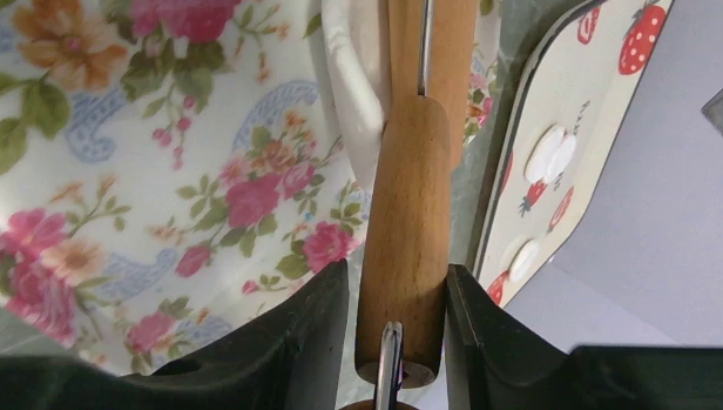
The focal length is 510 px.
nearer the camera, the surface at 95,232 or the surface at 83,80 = The surface at 83,80
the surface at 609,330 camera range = 0.683m
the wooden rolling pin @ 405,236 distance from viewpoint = 0.134m
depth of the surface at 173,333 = 0.208m
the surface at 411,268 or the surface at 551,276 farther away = The surface at 551,276
